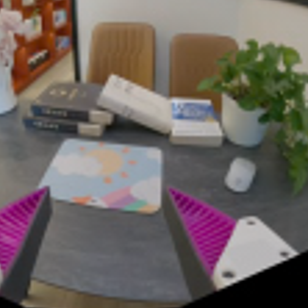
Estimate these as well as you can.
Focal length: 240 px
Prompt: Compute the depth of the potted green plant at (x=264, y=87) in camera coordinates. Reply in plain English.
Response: Relative to the camera, the potted green plant at (x=264, y=87) sits at a depth of 18.2 inches.

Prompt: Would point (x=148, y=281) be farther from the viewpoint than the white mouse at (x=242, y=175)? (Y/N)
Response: N.

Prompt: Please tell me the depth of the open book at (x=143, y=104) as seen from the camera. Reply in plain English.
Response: The open book at (x=143, y=104) lies at roughly 25.8 inches from the camera.

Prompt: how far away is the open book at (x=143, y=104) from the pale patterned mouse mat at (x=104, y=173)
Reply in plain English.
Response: The segment joining the pale patterned mouse mat at (x=104, y=173) and the open book at (x=143, y=104) has a length of 9.2 inches.

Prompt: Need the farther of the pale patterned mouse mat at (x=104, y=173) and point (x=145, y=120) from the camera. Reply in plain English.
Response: Ranking the pale patterned mouse mat at (x=104, y=173) and point (x=145, y=120) by depth, the farther comes out as point (x=145, y=120).

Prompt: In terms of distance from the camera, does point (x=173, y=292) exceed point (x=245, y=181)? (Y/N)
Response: N.

